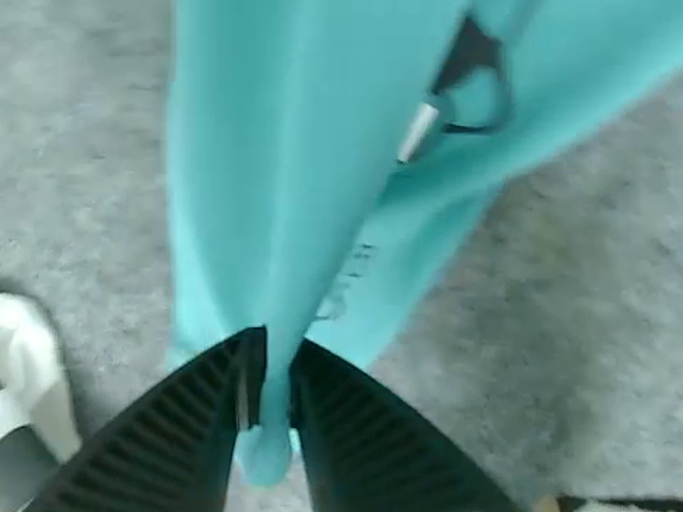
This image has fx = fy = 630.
Question: between the spot at column 448, row 301 and the spot at column 206, row 225 which is further from camera
Format: JSON
Answer: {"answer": "spot at column 448, row 301"}

Question: How do the spot at column 184, row 430 and the spot at column 566, row 230 compare, which is closer to the camera? Format: JSON
Answer: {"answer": "spot at column 184, row 430"}

Question: Please identify which of the spot at column 585, row 267 and the spot at column 88, row 462 is nearest the camera. Format: JSON
Answer: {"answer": "spot at column 88, row 462"}

Question: What's the camera's distance to the spot at column 66, row 273 in mm? Format: JSON
Answer: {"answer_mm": 226}

